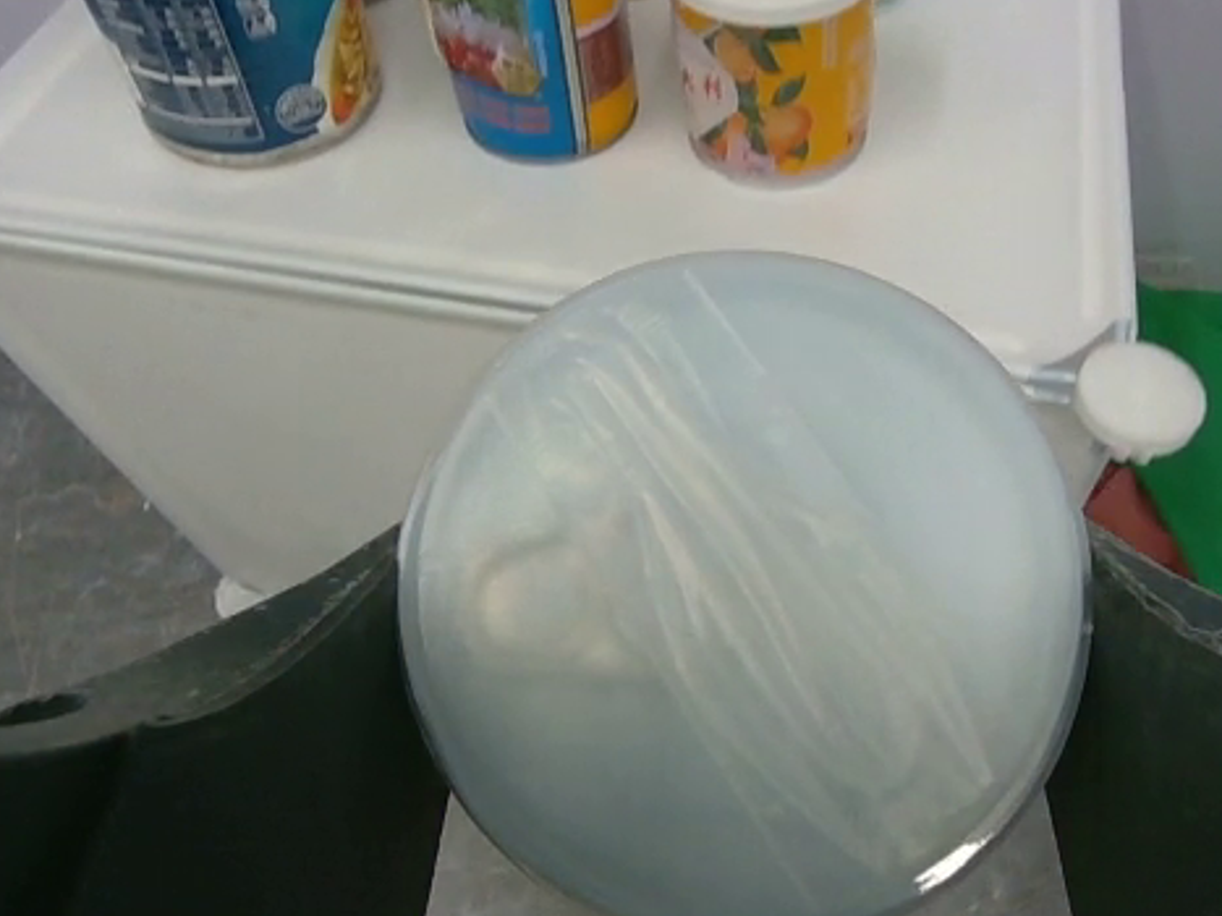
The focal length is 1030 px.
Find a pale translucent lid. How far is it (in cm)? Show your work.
Position in the image: (744, 548)
Edges: (575, 894), (926, 304)
Size in pixels = √((926 − 575)² + (894 − 304)²) = 687 px
Real size ≈ 7.5 cm
Distance = focal length × real size / size in pixels = 1030 × 7.5 / 687 = 11.2 cm
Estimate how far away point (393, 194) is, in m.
0.342
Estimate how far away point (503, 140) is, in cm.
35.0
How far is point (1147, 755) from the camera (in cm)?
9.5
